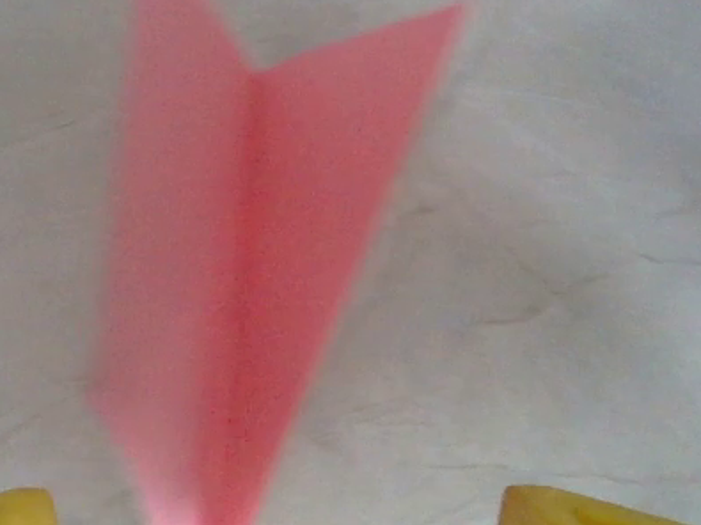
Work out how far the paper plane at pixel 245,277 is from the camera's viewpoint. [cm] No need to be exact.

23

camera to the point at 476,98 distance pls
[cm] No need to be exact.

26

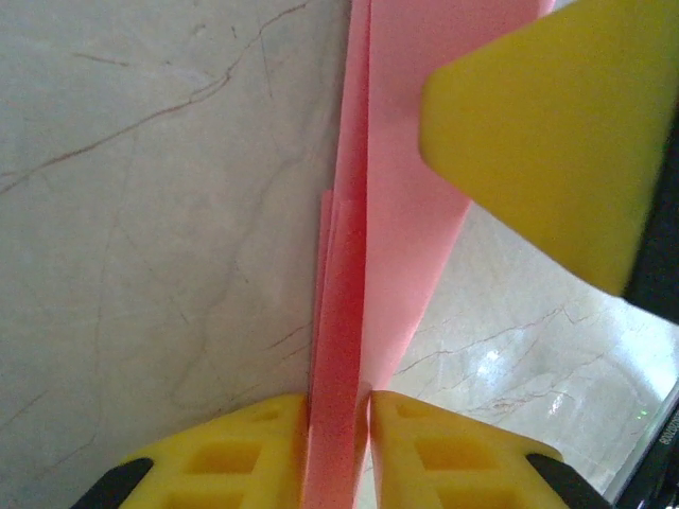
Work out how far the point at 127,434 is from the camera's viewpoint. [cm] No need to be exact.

7

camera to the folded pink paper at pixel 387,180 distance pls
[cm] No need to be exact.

9

